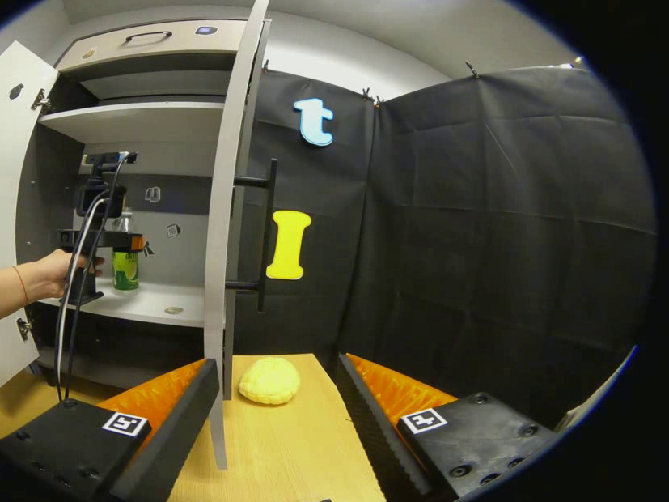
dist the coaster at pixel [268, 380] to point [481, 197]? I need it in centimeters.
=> ~88.7 cm
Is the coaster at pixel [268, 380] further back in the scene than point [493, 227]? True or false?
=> False
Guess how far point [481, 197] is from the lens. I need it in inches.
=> ~29.2 in
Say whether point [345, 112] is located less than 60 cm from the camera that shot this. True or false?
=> False
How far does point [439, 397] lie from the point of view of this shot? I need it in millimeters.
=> ~91 mm
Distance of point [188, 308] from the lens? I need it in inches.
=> ~17.8 in
